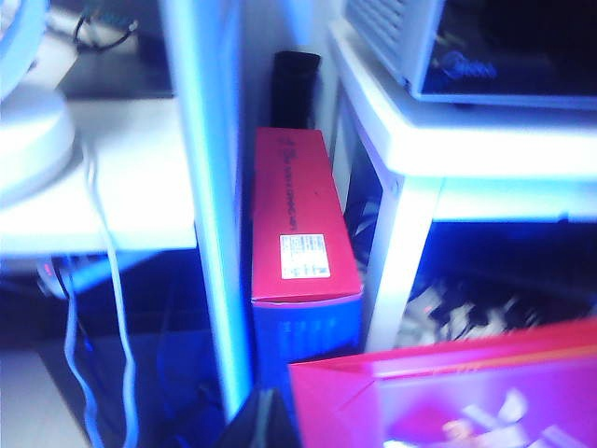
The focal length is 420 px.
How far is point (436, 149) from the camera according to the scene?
0.978 ft

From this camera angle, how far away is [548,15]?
0.313 metres

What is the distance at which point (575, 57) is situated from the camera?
0.326 meters

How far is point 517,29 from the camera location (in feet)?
1.040

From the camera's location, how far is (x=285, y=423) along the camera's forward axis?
0.080m

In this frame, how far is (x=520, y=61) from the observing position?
325 millimetres

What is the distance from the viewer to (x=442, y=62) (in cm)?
31.2

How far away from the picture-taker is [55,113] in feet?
1.044

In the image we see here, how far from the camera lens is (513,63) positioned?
0.325 meters
